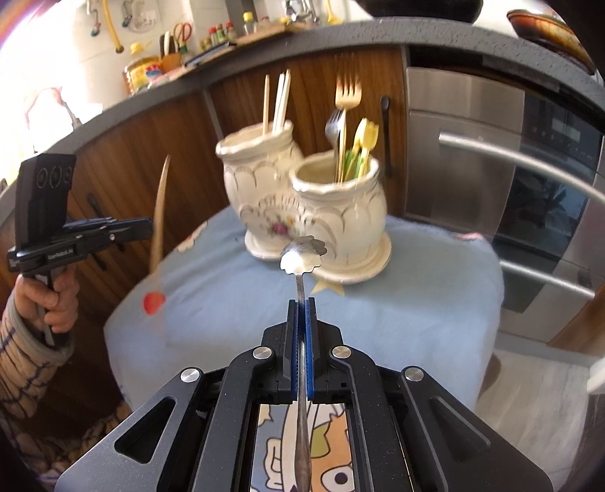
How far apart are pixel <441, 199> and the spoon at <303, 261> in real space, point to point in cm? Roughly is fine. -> 37 centimeters.
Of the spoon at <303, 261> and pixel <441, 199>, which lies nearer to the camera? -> The spoon at <303, 261>.
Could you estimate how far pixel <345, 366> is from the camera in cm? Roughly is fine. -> 7 centimeters.
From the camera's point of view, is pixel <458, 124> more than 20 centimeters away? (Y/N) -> Y.
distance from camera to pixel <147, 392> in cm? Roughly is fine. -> 18 centimeters.
